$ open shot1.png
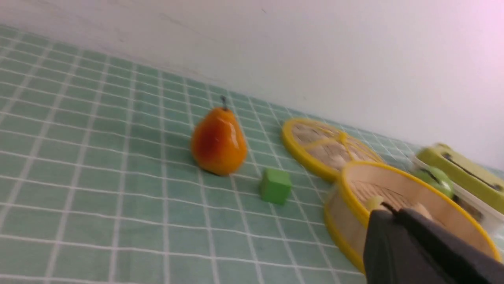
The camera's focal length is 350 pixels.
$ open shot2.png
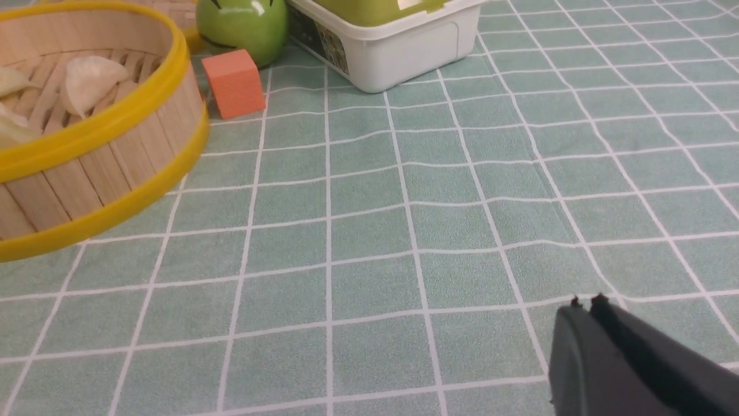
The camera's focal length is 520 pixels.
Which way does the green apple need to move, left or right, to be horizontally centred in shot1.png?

left

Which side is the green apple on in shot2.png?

left

